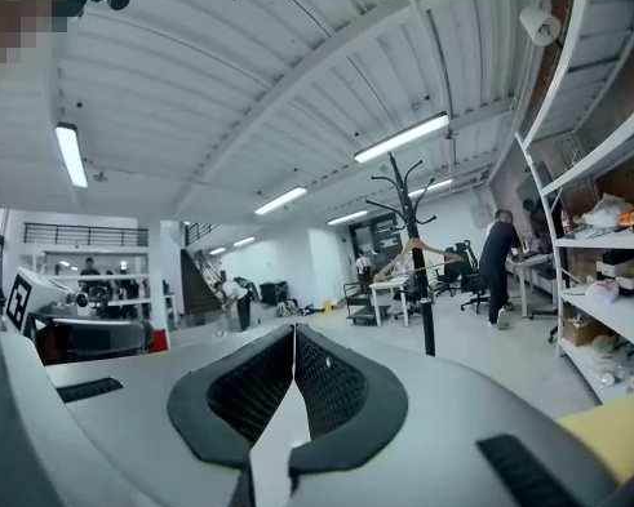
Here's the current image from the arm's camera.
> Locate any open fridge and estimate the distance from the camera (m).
No open fridge in view, so I can't say.
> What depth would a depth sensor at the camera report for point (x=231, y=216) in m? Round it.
4.2 metres or so.
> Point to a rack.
(x=426, y=292)
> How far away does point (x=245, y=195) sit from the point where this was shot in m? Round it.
About 3.5 metres from the camera.
